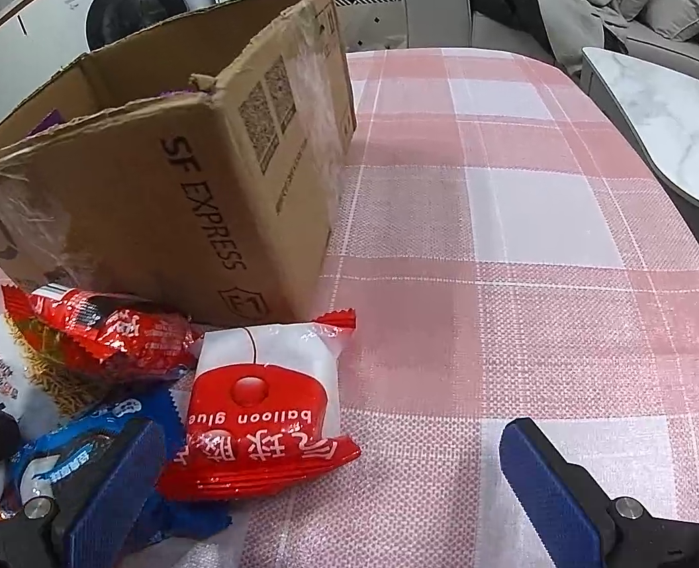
**Question:** For this image, determine the depth of pixel (x=574, y=265). (Unit: cm) A rough figure will do.
**Answer:** 19

**Question:** Locate an open cardboard box and estimate the distance from the camera (cm).
**Answer:** (x=182, y=183), 11 cm

**Question:** Please give distance of pixel (x=230, y=175) from the blue cookie pack at (x=83, y=448). (Unit: cm) A rough figure will do.
**Answer:** 11

**Question:** What's the camera's distance to the red packet at (x=109, y=329) (cm)? A rough figure will do.
**Answer:** 12

**Question:** From where this photo was taken, how far away is pixel (x=318, y=249) (cm)? A rough figure will do.
**Answer:** 19

